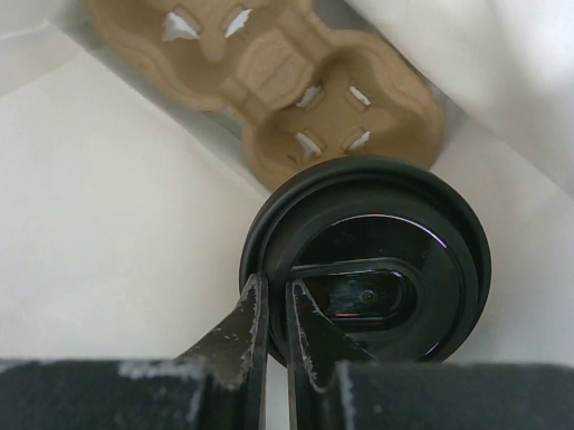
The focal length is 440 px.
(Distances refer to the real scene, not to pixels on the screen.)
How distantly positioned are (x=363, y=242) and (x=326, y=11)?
7.17 inches

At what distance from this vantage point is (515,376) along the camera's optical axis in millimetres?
33

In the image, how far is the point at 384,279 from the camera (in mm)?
147

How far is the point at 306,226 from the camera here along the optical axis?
13.8 centimetres

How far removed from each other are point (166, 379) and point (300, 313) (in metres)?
0.071

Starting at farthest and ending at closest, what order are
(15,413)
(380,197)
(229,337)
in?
(380,197) → (229,337) → (15,413)

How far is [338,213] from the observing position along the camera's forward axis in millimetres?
138

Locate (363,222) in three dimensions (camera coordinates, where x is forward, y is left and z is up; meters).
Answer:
(0.142, -0.025, -0.003)

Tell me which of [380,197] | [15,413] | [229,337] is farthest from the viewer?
[380,197]

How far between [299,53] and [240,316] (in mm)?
182

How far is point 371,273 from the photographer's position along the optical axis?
14.6 centimetres

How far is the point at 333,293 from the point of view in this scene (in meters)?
0.147

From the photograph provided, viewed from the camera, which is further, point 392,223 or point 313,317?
point 392,223

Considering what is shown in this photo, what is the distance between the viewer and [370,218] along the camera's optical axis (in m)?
0.142

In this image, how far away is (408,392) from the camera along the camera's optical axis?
0.032 m

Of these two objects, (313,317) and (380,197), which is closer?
(313,317)

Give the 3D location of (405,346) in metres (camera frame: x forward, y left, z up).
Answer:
(0.150, -0.041, -0.046)

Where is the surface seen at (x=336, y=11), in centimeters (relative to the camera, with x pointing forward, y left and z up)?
(26.8, -3.0, 12.3)

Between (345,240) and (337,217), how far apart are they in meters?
0.010

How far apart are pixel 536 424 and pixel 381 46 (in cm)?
24.1

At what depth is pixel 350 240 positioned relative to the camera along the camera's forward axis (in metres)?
0.143

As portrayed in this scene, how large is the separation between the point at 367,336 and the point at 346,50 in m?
0.165
